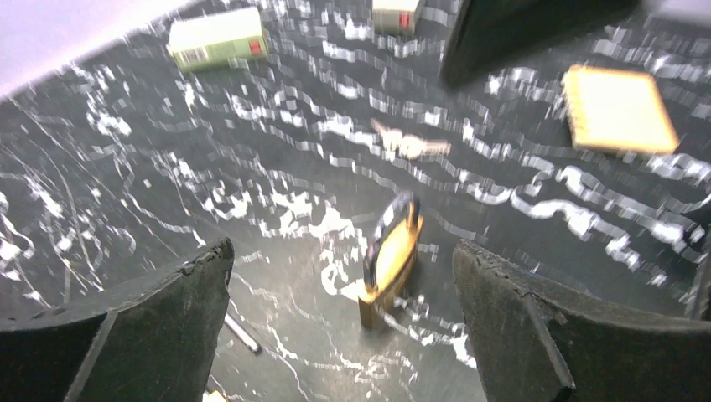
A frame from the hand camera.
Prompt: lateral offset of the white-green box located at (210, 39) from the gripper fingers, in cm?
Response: Estimate: 16.6 cm left.

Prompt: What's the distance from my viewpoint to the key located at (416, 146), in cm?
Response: I'd estimate 34.5 cm.

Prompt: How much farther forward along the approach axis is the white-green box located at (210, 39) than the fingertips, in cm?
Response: 35.2 cm forward.

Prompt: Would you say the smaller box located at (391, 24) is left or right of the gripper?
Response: I'm going with right.

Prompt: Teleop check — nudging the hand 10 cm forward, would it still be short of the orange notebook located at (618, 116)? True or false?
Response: True.

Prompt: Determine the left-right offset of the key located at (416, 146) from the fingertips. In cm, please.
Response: Close to 6.6 cm right.

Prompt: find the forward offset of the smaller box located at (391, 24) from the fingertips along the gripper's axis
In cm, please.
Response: It's 39.5 cm.

